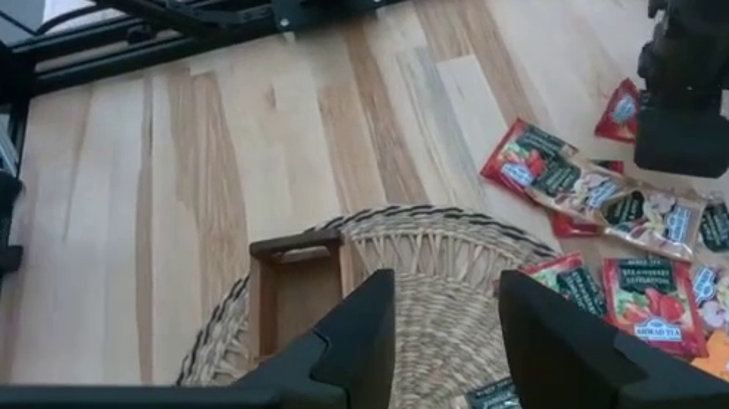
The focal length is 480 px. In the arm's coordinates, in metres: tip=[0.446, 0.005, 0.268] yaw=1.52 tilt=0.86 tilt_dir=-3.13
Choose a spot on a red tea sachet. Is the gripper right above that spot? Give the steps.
Red tea sachet: at (647, 283)
Spot straight below the gripper: (444, 406)
Gap right in the picture ~ 0.164 m
Gap up in the picture ~ 0.088 m
Picture right, in the arm's axes = (cos(yaw), sin(yaw)) = (cos(1.52), sin(1.52)) = (0.051, 0.999)
Picture up, in the arm's axes = (-sin(yaw), cos(yaw)) = (-0.999, 0.051)
Move = gap right * picture right + gap up * picture up = 0.164 * (0.051, 0.999) + 0.088 * (-0.999, 0.051) = (-0.080, 0.168) m
Target = tip + move = (0.446, 0.005) + (-0.080, 0.168) = (0.366, 0.173) m
Length of the move = sqrt((-0.080)**2 + 0.168**2) = 0.186 m
Lined up (within 0.02 m)? 0.186 >= 0.02, so no
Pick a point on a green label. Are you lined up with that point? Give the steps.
Green label: at (719, 234)
Spot straight below the gripper: (444, 406)
Gap right in the picture ~ 0.232 m
Gap up in the picture ~ 0.130 m
Picture right, in the arm's axes = (cos(yaw), sin(yaw)) = (cos(1.52), sin(1.52)) = (0.051, 0.999)
Picture up, in the arm's axes = (-sin(yaw), cos(yaw)) = (-0.999, 0.051)
Move = gap right * picture right + gap up * picture up = 0.232 * (0.051, 0.999) + 0.130 * (-0.999, 0.051) = (-0.118, 0.238) m
Target = tip + move = (0.446, 0.005) + (-0.118, 0.238) = (0.328, 0.243) m
Length of the move = sqrt((-0.118)**2 + 0.238**2) = 0.266 m
Lined up (within 0.02 m)? 0.266 >= 0.02, so no
